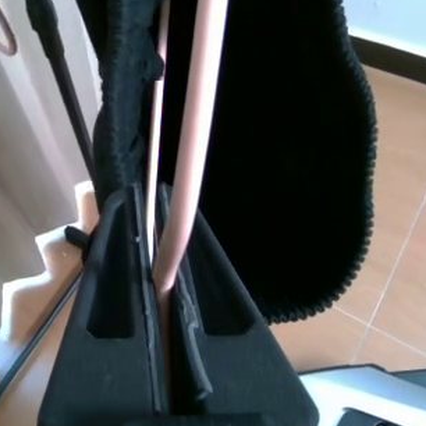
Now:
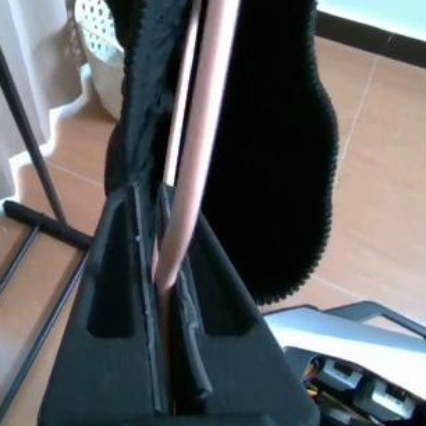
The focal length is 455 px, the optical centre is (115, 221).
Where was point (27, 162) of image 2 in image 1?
[89, 189]
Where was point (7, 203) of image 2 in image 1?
[69, 229]
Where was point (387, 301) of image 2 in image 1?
out of view
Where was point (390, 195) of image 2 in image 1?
out of view
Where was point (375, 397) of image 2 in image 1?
out of view
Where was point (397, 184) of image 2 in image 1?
out of view
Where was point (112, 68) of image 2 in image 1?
hidden
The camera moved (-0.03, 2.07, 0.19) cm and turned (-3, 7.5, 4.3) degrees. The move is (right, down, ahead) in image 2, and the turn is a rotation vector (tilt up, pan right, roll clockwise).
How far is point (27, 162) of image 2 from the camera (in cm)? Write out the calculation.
In image 1: (89, 189)
Lens distortion: small
Corrected for the turn = (89, 189) rotated by (3, -7.5, -4.3) degrees = (25, 169)
Disparity in y = 169 - 162 = 7 px, too small to triangulate
Estimated depth ~ 134.0 cm
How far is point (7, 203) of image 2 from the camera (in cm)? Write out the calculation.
In image 1: (69, 229)
Lens distortion: small
Corrected for the turn = (69, 229) rotated by (3, -7.5, -4.3) degrees = (8, 211)
Disparity in y = 211 - 203 = 8 px, too small to triangulate
Estimated depth ~ 126.2 cm
